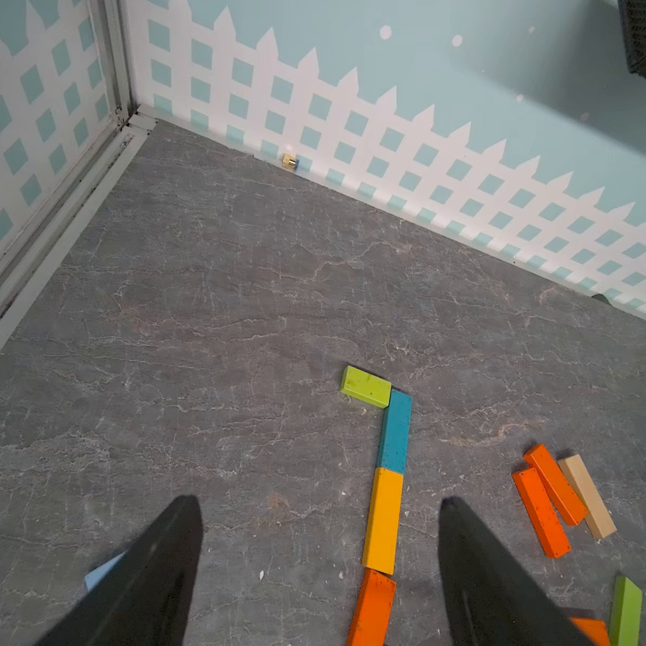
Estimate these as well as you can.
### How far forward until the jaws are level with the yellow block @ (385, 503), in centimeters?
19.5 cm

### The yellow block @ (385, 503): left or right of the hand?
right

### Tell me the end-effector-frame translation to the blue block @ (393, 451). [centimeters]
right: 8.7 cm; down: 23.0 cm; forward: 23.9 cm

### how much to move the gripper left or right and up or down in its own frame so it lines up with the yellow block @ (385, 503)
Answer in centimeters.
right: 7.3 cm; down: 25.4 cm

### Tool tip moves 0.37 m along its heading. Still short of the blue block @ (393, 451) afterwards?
no

